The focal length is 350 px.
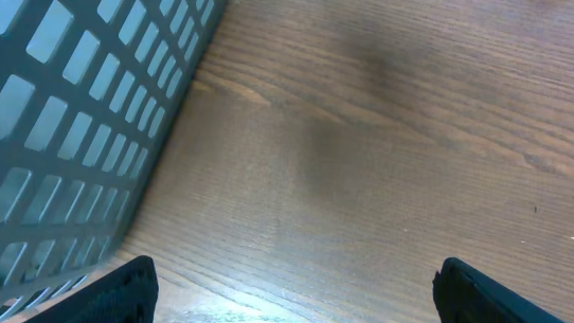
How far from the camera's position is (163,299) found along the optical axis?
0.303 meters

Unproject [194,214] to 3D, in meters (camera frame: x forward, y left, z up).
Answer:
(0.317, 0.085, -0.048)

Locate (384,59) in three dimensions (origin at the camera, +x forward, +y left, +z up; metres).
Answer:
(0.337, -0.097, 0.101)

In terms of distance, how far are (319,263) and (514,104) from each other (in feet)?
0.777

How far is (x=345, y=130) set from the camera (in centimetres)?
32.4

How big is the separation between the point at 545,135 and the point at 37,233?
399 mm

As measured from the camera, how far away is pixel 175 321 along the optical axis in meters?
0.299

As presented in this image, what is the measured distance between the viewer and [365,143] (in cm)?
32.1

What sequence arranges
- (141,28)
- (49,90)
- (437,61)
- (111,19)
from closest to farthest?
(49,90)
(111,19)
(141,28)
(437,61)

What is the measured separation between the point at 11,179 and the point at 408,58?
32.3cm

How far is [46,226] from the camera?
0.190 meters

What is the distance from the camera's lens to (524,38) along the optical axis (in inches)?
13.12

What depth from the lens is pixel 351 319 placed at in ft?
0.951

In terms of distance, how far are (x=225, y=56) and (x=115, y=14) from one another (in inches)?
6.78

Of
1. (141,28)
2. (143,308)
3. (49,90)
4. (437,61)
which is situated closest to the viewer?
(143,308)

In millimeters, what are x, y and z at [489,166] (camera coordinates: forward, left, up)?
(309, -185, -5)

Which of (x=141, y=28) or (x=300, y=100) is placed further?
(x=300, y=100)

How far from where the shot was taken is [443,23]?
0.342 meters

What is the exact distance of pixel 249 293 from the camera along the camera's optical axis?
11.79 inches

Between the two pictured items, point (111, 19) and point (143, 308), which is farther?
point (111, 19)

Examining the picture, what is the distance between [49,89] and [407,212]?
0.273 metres

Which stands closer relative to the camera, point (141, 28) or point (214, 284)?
point (141, 28)

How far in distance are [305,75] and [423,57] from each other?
0.387 ft
